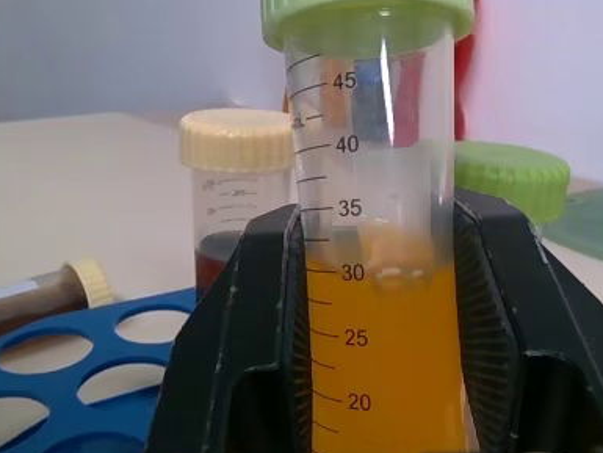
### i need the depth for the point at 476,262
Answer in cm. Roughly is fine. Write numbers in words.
eight centimetres

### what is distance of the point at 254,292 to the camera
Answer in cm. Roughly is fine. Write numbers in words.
eight centimetres

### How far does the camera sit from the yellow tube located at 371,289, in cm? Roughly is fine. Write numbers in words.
nine centimetres

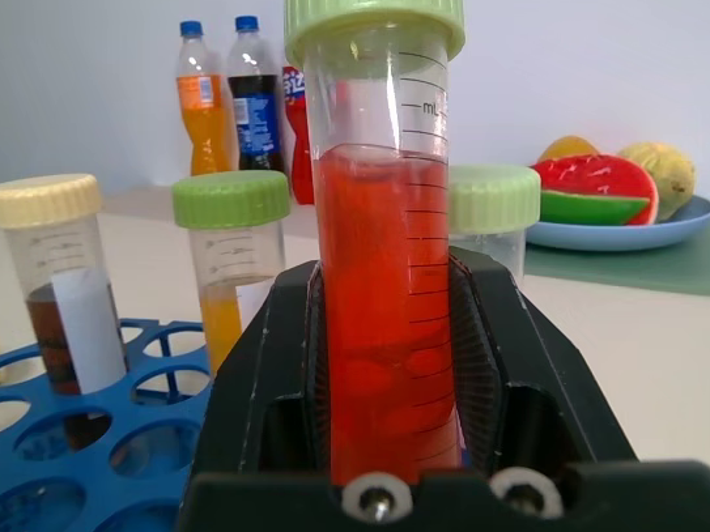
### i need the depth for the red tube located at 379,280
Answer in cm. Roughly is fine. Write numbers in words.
nine centimetres

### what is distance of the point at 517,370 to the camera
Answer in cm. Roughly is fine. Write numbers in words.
seven centimetres

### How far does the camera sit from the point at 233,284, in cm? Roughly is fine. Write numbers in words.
fifteen centimetres

